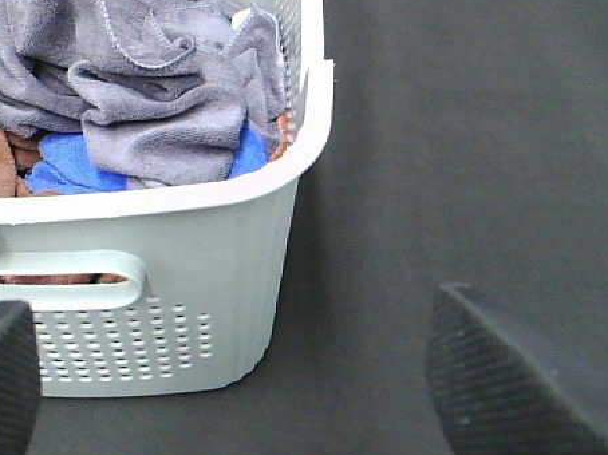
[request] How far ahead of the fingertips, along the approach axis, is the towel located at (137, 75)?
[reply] 28 cm
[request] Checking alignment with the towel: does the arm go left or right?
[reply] left
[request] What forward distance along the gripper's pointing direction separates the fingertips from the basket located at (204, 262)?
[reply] 12 cm
